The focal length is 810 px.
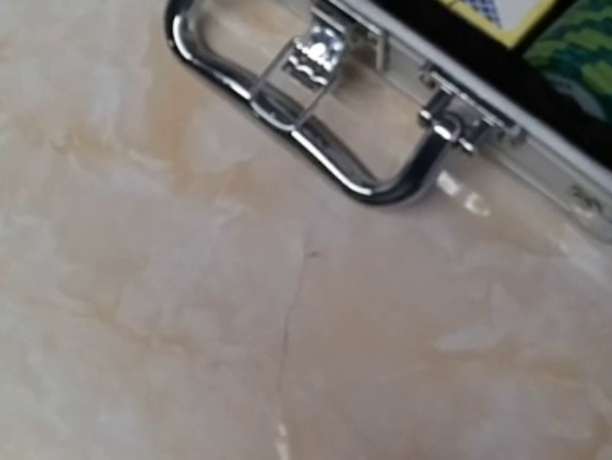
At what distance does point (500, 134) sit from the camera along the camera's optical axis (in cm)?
22.0

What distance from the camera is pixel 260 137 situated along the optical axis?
0.25m

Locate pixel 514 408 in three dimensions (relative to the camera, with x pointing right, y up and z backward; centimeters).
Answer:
(5.9, -5.0, -22.0)

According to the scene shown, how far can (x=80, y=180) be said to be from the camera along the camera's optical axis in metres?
0.25

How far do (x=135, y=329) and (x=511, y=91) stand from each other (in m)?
0.13

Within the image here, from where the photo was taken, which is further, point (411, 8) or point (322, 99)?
point (322, 99)

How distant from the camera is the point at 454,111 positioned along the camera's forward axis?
0.22 meters

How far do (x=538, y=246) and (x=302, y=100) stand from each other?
3.40 inches

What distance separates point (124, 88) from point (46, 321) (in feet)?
0.26

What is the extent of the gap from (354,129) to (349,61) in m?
0.02

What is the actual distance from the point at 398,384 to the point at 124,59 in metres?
0.14

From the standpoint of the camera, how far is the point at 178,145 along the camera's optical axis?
0.830 feet

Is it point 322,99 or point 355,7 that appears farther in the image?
point 322,99

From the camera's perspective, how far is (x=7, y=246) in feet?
0.80

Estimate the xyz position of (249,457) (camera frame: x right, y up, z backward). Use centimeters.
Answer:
(-1.6, -6.3, -22.0)

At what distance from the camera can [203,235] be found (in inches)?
9.55

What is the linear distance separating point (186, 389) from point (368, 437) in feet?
0.17

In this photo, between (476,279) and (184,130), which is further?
(184,130)

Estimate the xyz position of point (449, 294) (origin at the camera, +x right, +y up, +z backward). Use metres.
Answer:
(0.042, -0.019, -0.232)

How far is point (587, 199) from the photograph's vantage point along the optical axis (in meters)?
0.22

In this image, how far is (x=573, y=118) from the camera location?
0.701 ft
